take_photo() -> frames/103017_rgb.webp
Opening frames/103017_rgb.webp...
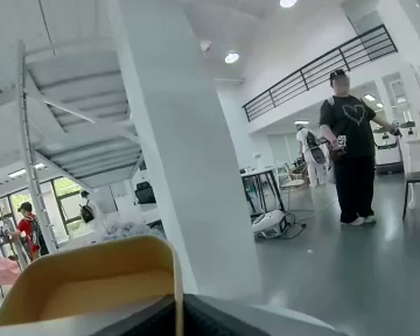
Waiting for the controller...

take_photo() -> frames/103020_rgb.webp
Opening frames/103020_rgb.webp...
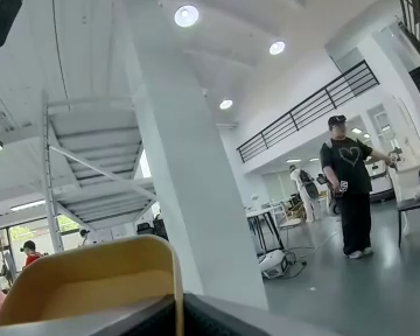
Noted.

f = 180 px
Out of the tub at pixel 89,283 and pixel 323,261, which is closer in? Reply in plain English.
The tub at pixel 89,283 is closer.
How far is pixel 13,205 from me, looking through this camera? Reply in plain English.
233 cm or so.
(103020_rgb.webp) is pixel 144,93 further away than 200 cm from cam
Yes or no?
No
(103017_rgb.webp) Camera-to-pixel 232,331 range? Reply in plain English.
Roughly 5 cm.
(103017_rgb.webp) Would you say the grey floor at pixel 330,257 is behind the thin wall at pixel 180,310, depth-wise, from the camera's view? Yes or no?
Yes
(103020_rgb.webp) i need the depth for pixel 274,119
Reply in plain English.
I'd estimate 604 cm.
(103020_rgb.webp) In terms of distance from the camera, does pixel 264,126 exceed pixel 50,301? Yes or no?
Yes
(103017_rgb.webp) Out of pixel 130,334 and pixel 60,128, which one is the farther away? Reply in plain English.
Pixel 60,128 is farther.
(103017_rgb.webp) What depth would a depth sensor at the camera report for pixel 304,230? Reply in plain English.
Its depth is about 191 cm.
